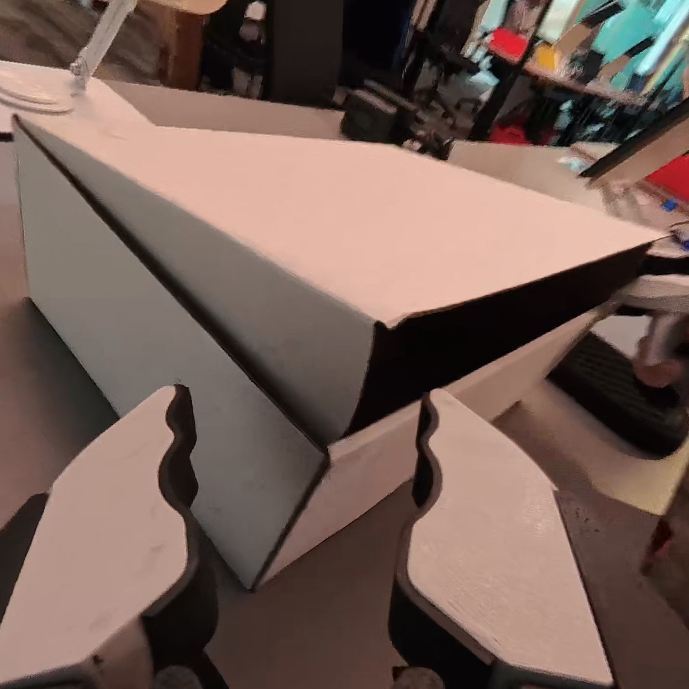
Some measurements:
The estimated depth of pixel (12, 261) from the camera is 31 centimeters.
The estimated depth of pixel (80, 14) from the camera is 351 centimeters.
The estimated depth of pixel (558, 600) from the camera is 7 centimeters.
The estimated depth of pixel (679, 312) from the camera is 33 centimeters.
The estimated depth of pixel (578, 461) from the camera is 39 centimeters.
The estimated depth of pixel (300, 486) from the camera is 16 centimeters.
